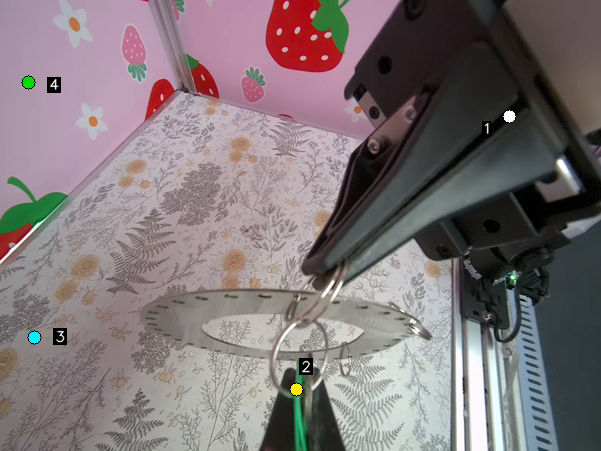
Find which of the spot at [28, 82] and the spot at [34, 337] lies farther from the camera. spot at [28, 82]
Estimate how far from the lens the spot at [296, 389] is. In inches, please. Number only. 3.1
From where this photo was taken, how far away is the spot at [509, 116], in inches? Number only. 3.1
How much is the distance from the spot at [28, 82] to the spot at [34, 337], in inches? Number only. 14.7
